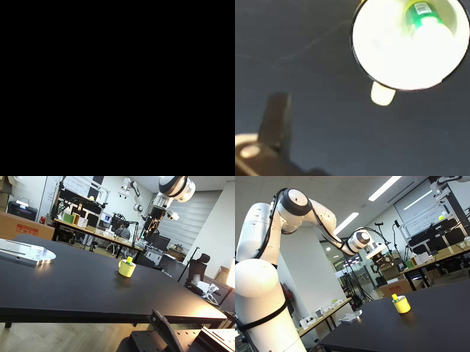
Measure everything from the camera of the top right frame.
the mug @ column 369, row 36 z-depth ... 35.2 cm
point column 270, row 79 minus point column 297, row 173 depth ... 37.0 cm
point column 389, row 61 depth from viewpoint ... 37.5 cm
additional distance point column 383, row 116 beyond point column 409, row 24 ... 11.1 cm
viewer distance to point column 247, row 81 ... 47.2 cm
